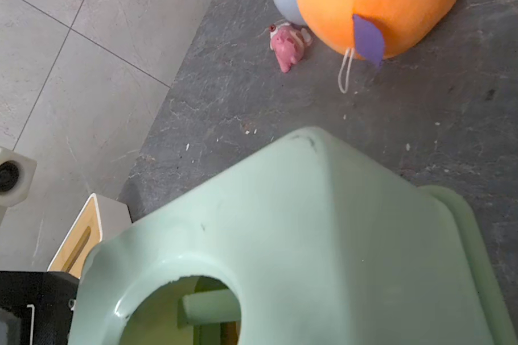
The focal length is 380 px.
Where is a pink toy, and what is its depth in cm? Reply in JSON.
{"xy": [291, 37], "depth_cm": 42.4}
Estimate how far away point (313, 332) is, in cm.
9.8
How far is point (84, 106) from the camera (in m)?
0.683
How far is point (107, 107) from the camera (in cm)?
70.3
